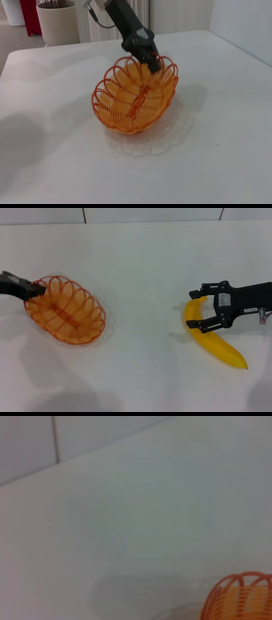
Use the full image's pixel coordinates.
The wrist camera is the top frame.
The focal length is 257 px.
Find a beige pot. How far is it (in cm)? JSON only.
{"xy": [57, 21], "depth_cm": 203.6}
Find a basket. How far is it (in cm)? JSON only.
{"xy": [136, 98], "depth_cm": 43.8}
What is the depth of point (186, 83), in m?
0.531
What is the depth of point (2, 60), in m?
2.113
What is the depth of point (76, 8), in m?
1.986
